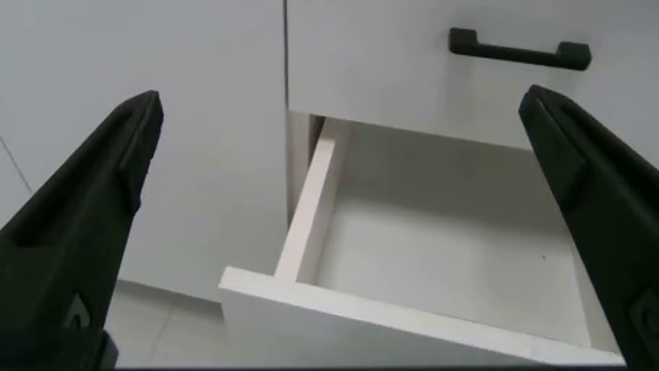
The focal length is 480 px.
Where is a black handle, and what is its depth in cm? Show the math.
Pixel: (519, 51)
Opposite edges: (449, 40), (591, 58)
Span in pixels = √((591 − 449)² + (58 − 40)²) = 143 px
Physical span ≈ 10.3 cm
Depth = focal length × physical span / span in pixels = 480 × 10.3 / 143 = 34.6 cm
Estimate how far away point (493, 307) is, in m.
0.514
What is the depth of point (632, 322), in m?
0.087
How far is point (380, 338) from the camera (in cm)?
32.6
